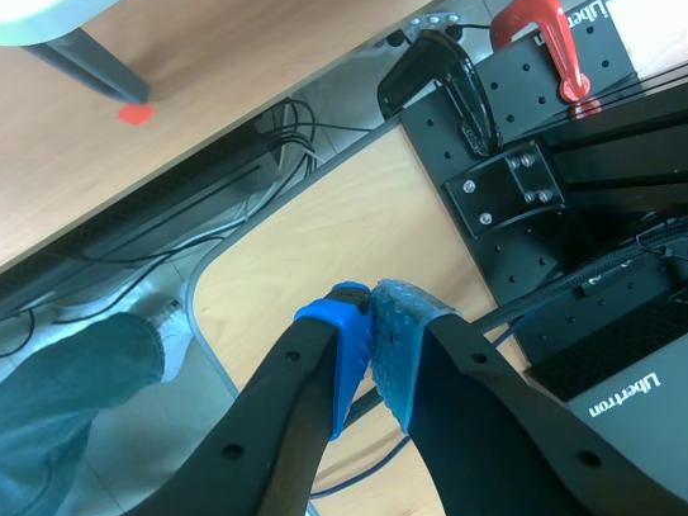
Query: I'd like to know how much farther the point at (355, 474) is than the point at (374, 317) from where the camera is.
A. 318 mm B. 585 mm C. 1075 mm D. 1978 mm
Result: A
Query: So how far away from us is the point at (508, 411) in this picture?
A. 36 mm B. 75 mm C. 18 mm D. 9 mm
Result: B
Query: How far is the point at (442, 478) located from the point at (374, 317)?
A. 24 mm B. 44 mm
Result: B
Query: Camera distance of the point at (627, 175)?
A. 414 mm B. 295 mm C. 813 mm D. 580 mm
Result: B
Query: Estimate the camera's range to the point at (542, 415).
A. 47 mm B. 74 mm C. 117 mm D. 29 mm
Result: B
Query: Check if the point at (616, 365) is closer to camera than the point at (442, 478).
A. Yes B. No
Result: B
